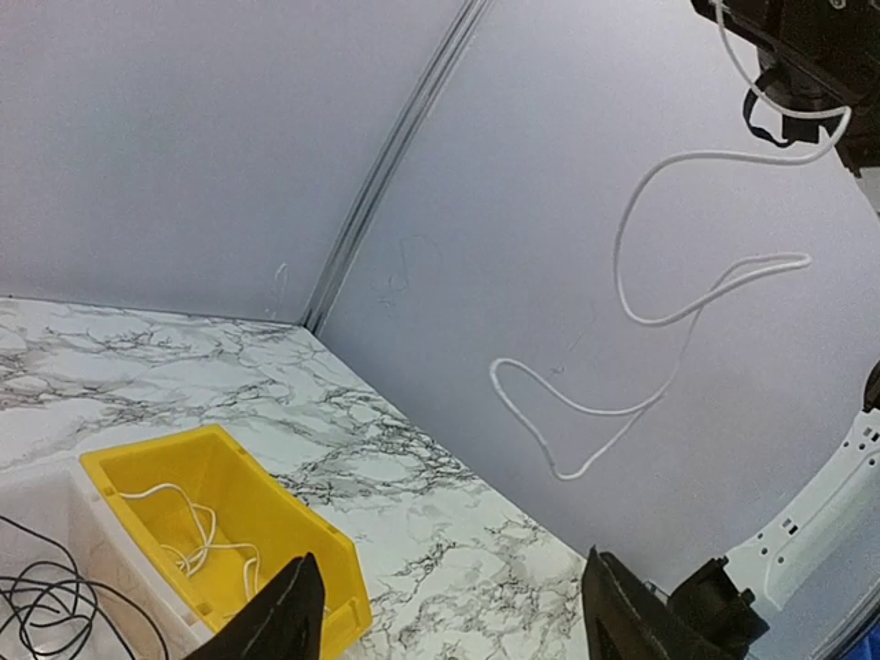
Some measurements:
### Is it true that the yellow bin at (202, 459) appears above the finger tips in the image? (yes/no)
Yes

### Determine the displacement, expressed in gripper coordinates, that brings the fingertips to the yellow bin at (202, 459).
Left: 184 mm / down: 121 mm / forward: 177 mm

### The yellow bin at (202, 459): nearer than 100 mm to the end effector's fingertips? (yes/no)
No

